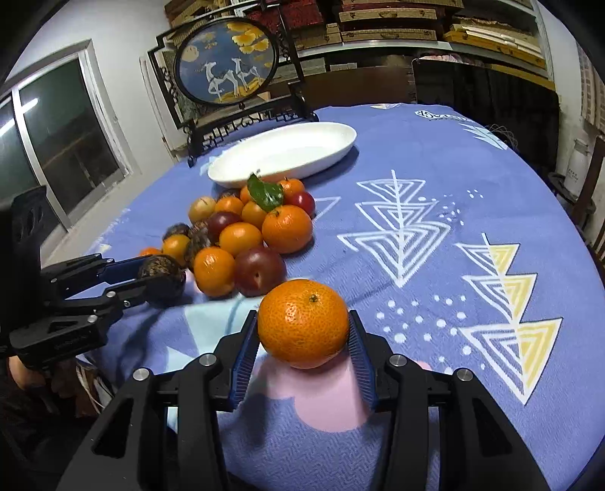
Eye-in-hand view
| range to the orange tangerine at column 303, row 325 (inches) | 3.8 |
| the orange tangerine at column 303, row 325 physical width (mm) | 43 |
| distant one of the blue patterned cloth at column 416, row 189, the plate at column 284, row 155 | plate |
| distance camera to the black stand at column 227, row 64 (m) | 0.467 |
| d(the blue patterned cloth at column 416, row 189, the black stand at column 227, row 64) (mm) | 629 |
